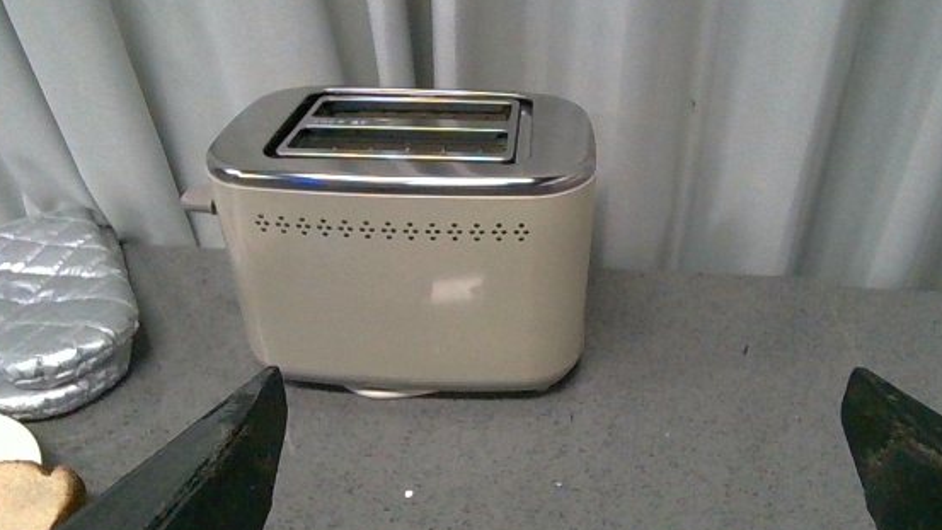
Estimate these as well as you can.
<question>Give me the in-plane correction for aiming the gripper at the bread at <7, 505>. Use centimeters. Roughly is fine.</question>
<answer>Left by 30 cm and down by 27 cm.</answer>
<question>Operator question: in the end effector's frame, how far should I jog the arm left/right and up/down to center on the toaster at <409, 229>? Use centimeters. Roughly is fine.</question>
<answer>Left by 6 cm and down by 13 cm.</answer>
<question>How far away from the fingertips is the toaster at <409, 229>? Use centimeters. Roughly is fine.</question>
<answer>Approx. 32 cm.</answer>
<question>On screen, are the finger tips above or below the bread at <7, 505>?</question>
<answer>Above.</answer>
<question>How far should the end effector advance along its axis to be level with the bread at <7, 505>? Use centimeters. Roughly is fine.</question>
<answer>Approx. 19 cm.</answer>
